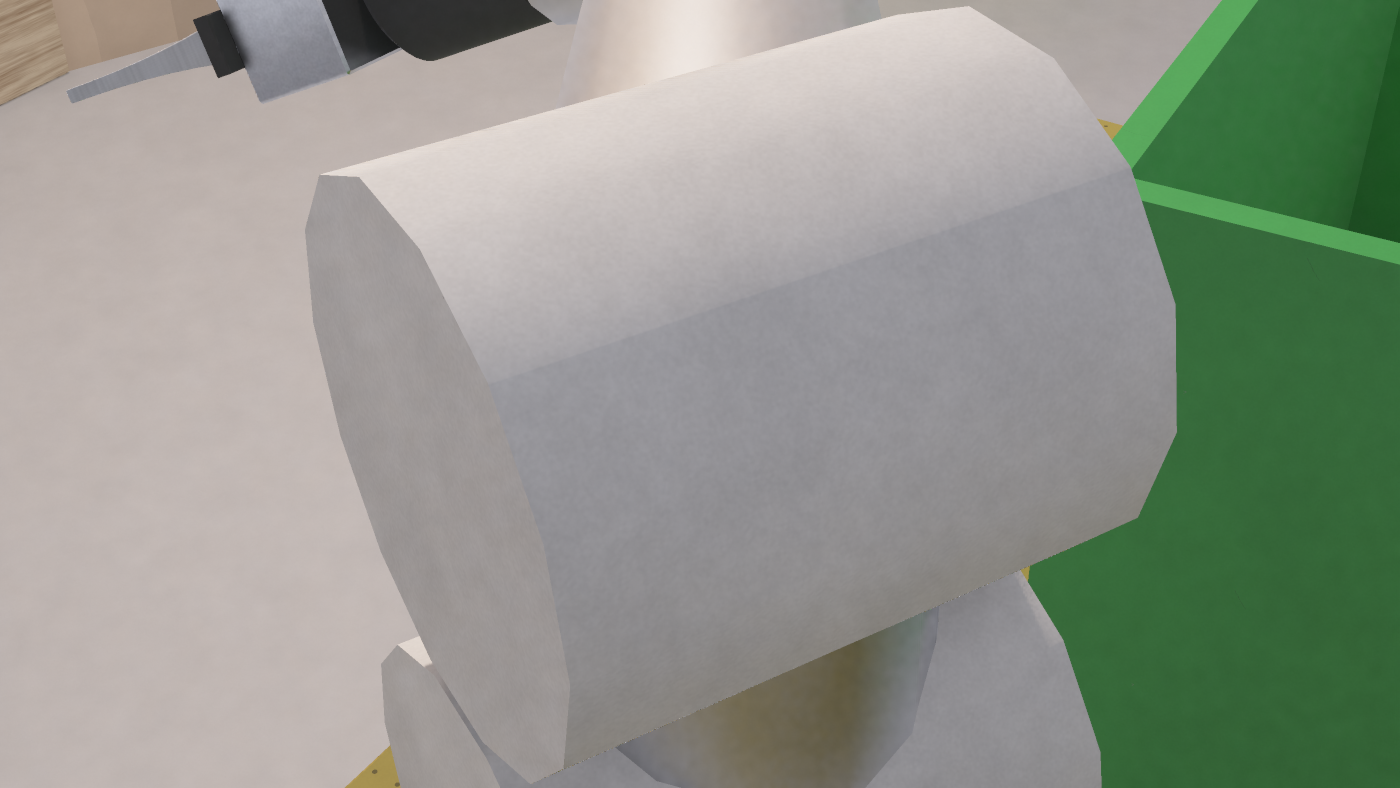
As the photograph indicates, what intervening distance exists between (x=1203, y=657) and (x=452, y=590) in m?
0.250

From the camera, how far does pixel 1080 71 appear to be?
8.528ft

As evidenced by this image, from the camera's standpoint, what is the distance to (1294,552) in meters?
0.410

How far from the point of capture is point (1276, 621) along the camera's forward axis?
1.390 feet

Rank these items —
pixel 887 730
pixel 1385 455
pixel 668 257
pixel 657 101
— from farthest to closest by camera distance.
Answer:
pixel 1385 455 → pixel 887 730 → pixel 657 101 → pixel 668 257

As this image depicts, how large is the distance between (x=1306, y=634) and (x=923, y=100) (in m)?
0.234

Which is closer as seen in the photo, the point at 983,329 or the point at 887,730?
the point at 983,329

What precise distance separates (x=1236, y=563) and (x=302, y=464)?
5.187 feet

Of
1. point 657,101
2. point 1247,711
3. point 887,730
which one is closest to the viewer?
point 657,101

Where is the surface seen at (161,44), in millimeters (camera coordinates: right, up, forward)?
(-817, 530, 2724)

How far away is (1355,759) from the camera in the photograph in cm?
43.4

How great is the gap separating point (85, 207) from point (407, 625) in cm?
94.5

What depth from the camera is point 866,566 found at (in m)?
0.232

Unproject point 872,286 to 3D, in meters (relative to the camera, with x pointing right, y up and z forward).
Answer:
(0.022, 0.013, 0.225)

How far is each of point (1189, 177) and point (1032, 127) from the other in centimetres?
22.2

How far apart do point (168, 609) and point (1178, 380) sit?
1479 millimetres

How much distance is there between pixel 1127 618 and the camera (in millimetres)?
447

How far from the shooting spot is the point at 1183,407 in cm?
40.4

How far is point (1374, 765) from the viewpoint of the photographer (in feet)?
1.417

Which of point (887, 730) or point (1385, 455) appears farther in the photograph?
point (1385, 455)

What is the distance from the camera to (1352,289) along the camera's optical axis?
14.49 inches

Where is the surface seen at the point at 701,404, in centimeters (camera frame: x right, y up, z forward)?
(0.0, -0.1, 21.5)

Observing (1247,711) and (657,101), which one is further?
(1247,711)
